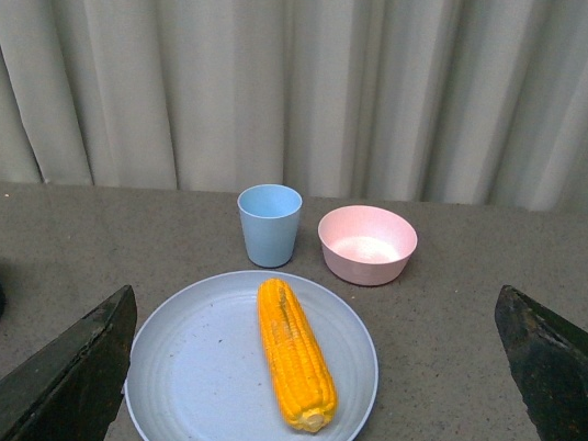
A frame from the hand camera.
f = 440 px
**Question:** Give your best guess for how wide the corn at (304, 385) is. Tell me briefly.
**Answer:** Width-wise, the corn at (304, 385) comes in at 47 mm.

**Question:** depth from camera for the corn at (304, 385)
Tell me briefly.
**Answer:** The camera sees the corn at (304, 385) at a depth of 346 mm.

